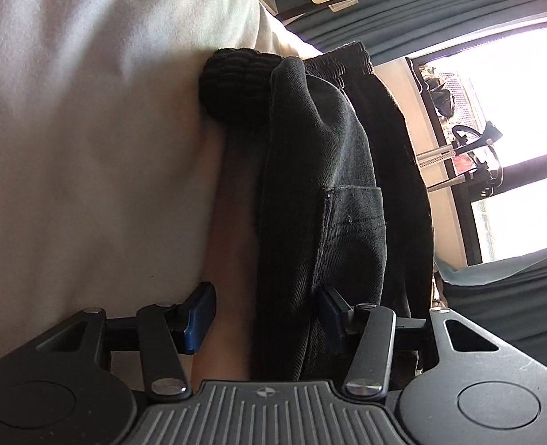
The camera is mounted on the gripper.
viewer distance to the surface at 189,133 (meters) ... 0.162
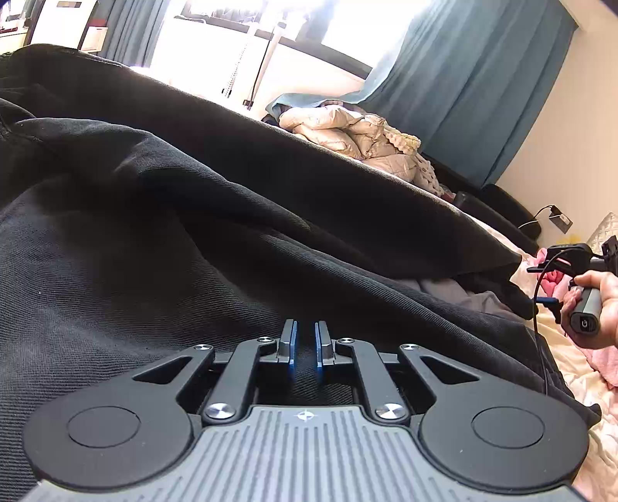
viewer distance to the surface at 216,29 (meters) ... 1.186
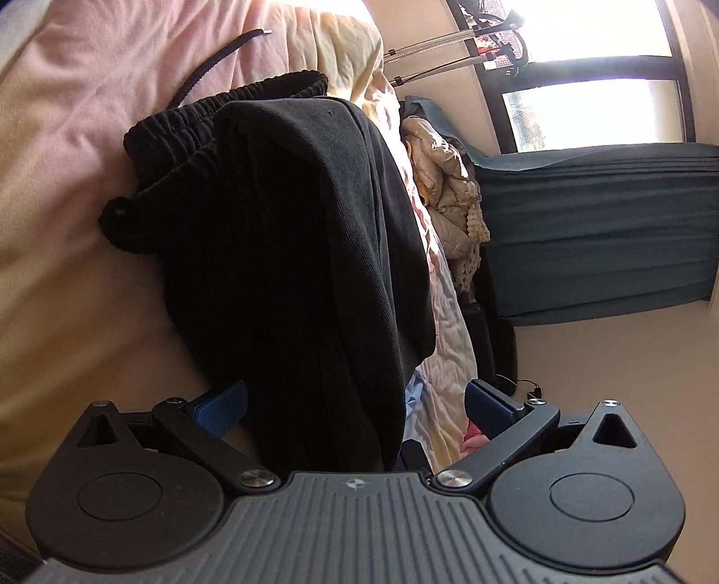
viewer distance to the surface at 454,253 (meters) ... 1.409
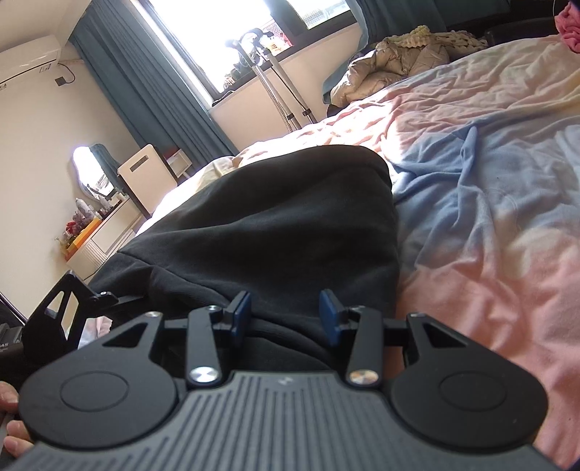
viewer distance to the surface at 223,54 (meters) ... 1.710
